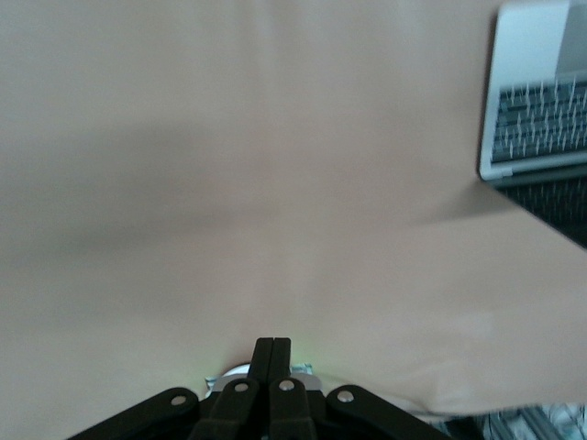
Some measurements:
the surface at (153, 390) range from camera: 0.640 m
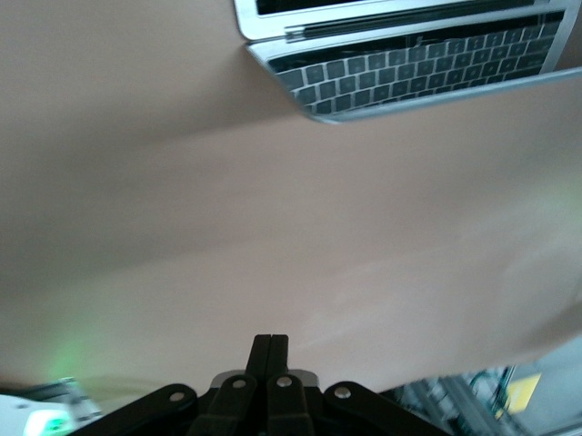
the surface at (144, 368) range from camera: 0.441 m
